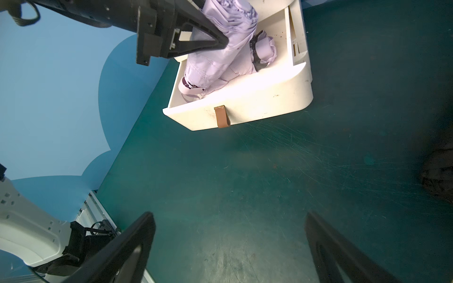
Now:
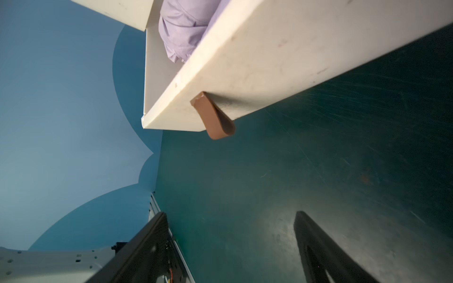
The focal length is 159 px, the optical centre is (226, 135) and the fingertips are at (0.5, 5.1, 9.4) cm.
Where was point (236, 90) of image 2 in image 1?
[235, 110]
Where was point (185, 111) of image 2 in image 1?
[206, 112]
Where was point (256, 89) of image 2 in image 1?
[242, 112]
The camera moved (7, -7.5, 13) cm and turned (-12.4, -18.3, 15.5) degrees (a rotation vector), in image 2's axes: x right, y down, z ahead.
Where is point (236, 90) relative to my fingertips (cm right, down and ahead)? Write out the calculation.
Match in image 1: (235, 110)
Lens distortion: small
With the camera's turn undone = (235, 110) rotated by (12.4, 18.3, -15.5) degrees = (277, 61)
Disparity in x = 277 - 236 = 41 px
Pixels from centre = 277 - 226 = 51 px
Depth = (focal length × move right - pixels from centre × move ahead) / disparity = (159 × 7 - 51 × 13) / 41 = (1113 - 663) / 41 = 450 / 41 = 11.0 cm
Right of the camera ≈ 0.7 cm
Down from the camera ≈ -2.8 cm
Offset = (right, down, depth) - fingertips = (0.7, -2.8, 11.0) - (0.5, 5.1, 9.4) = (0.2, -7.9, 1.6) cm
Between the fingers? no
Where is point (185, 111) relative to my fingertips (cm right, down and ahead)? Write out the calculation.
Match in image 1: (206, 112)
Lens distortion: small
With the camera's turn undone = (206, 112) rotated by (12.4, 18.3, -15.5) degrees = (246, 75)
Disparity in x = 246 - 185 = 61 px
Pixels from centre = 246 - 226 = 20 px
Depth = (focal length × move right - pixels from centre × move ahead) / disparity = (159 × 7 - 20 × 13) / 61 = (1113 - 260) / 61 = 853 / 61 = 14.0 cm
Right of the camera = (x - centre x) × depth / focal length = (185 - 226) × 14.0 / 159 = -3.6 cm
Down from the camera = (y - centre y) × depth / focal length = (111 - 135) × 14.0 / 159 = -2.1 cm
Offset = (right, down, depth) - fingertips = (-3.6, -2.1, 14.0) - (0.5, 5.1, 9.4) = (-4.1, -7.2, 4.6) cm
Between the fingers? no
